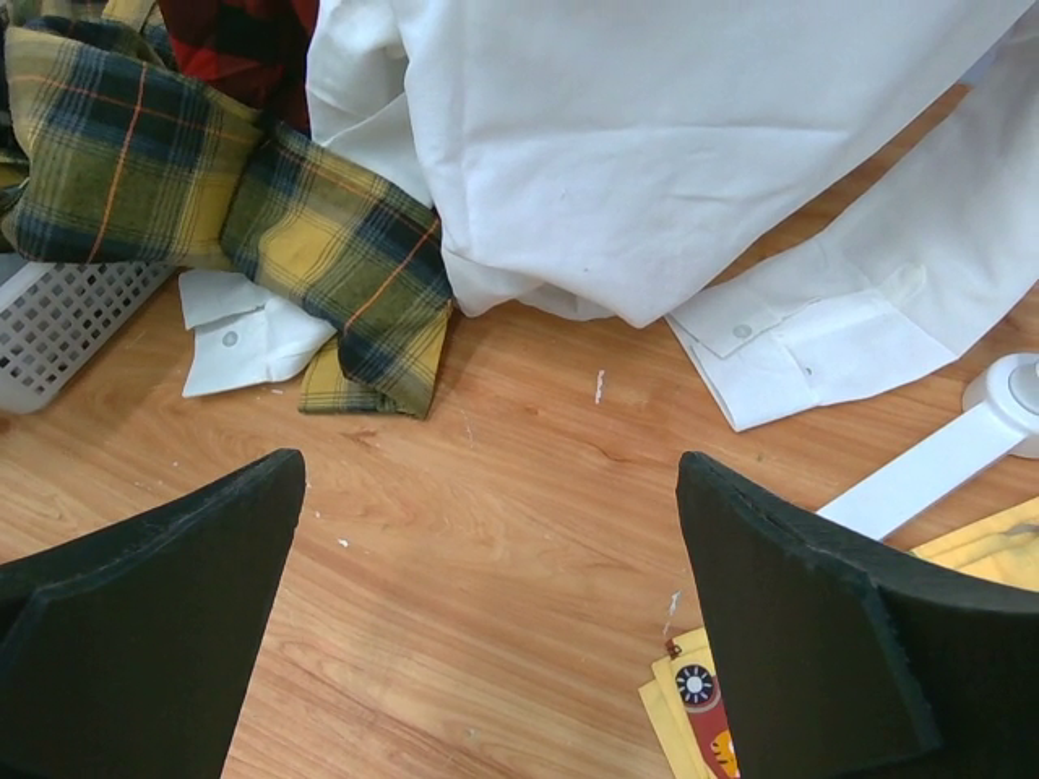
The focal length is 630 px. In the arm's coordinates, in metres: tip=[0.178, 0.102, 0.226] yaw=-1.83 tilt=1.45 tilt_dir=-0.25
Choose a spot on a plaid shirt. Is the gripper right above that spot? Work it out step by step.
Plaid shirt: at (153, 169)
Going straight down, the gripper lands at: (535, 650)
Error right in the image ≈ -0.210 m
Error up in the image ≈ 0.238 m
Image right, in the arm's axes = (cos(yaw), sin(yaw)) = (cos(-1.83), sin(-1.83)) = (-0.256, -0.967)
Image up, in the arm's axes = (-sin(yaw), cos(yaw)) = (0.967, -0.256)
Move = error right * image right + error up * image up = -0.210 * (-0.256, -0.967) + 0.238 * (0.967, -0.256) = (0.284, 0.142) m
Target = tip + move = (0.178, 0.102) + (0.284, 0.142) = (0.462, 0.244) m
Length of the move = sqrt(0.284^2 + 0.142^2) = 0.318 m
Lined up (within 0.02 m)? 0.318 >= 0.02, so no
